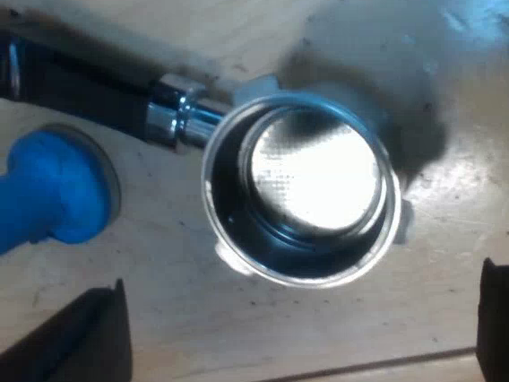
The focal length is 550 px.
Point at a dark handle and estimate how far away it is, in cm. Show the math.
Pixel: (38, 75)
Endpoints: (64, 112), (79, 60)
Apparent size = √((79 − 64)² + (112 − 60)²) = 54 px
Actual size ≈ 2.0 cm
Distance = focal length × actual size ÷ apparent size = 550 × 2.0 ÷ 54 = 20.4 cm
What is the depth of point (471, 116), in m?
0.169
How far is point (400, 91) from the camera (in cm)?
17.5
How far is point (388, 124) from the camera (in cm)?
17.4
